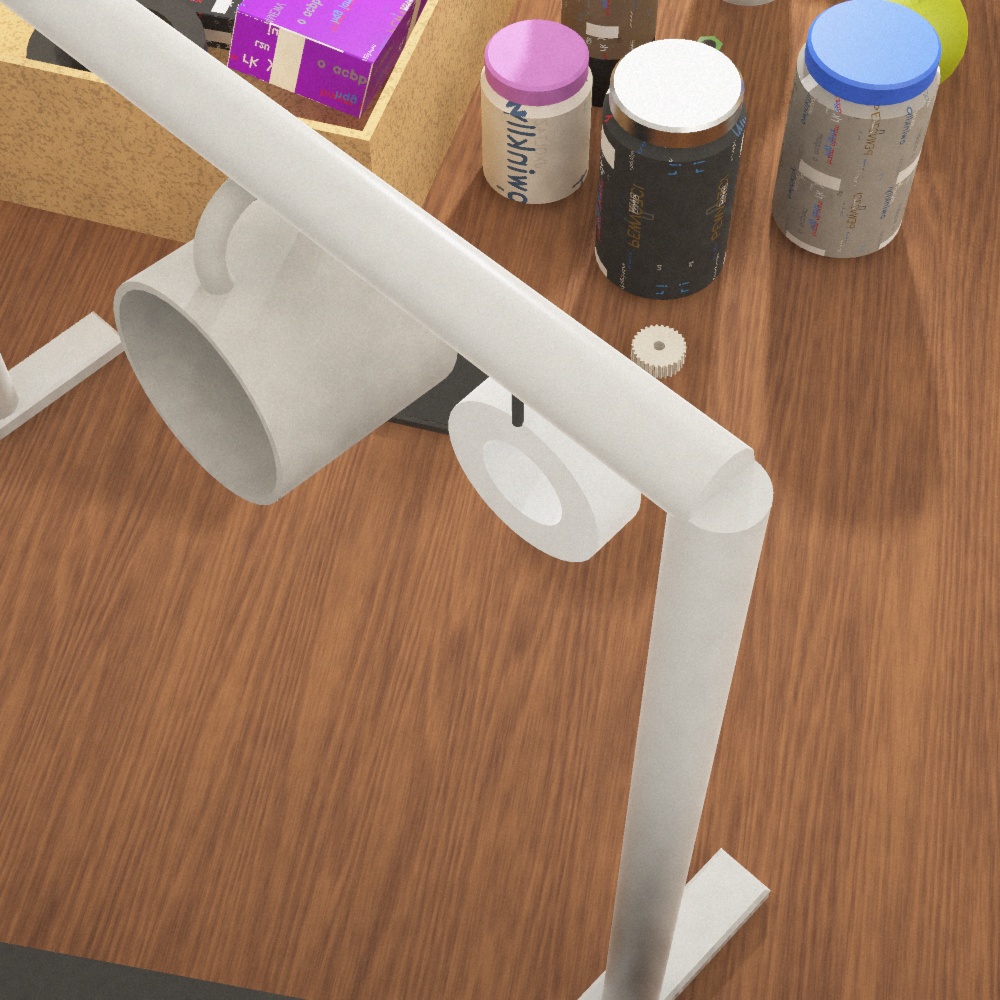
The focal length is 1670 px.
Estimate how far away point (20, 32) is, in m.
1.12
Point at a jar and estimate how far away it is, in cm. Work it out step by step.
Position in the image: (668, 168)
Edges: (663, 299), (678, 39)
Apparent size = sqrt((678 - 663)^2 + (299 - 39)^2) = 260 px
Real size: about 14.8 cm
Distance from the camera = focal length * real size / apparent size = 1670 * 14.8 / 260 = 95.1 cm
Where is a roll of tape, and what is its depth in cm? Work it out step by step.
Position in the image: (527, 488)
Edges: (450, 414), (610, 537)
Apparent size = sqrt((610 - 450)^2 + (537 - 414)^2) = 202 px
Real size: about 6.1 cm
Distance from the camera = focal length * real size / apparent size = 1670 * 6.1 / 202 = 50.4 cm
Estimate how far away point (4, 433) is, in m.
0.93
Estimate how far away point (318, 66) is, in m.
0.99
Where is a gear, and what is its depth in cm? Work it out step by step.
Position in the image: (659, 351)
Edges: (631, 352), (685, 352)
Apparent size = 685 - 631 = 54 px
Real size: about 3.1 cm
Distance from the camera = focal length * real size / apparent size = 1670 * 3.1 / 54 = 95.9 cm
